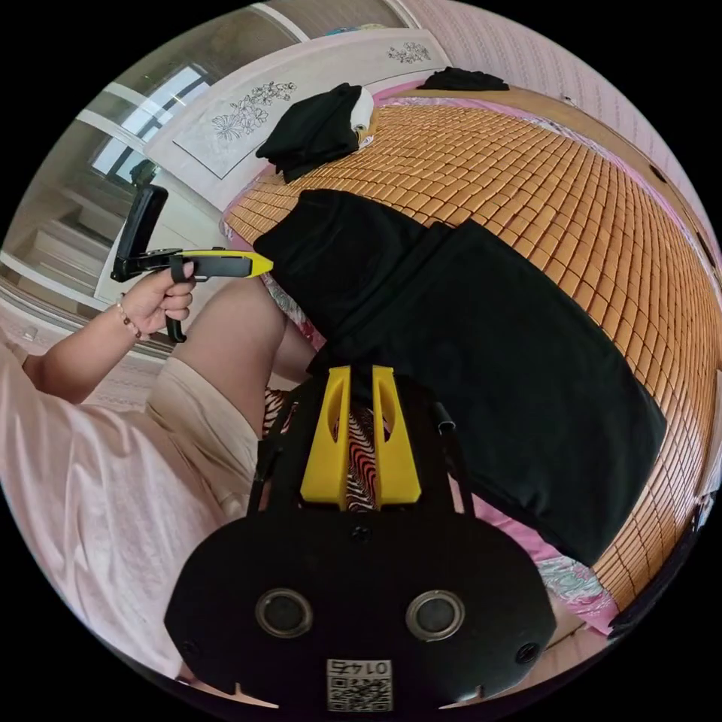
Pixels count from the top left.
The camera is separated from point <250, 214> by 0.493 m.
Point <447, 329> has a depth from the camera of 0.215 m.
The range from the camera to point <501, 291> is 0.198 m.
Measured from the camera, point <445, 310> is 0.219 m away.
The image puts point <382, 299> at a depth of 0.244 m.
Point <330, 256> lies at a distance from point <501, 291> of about 0.231 m.
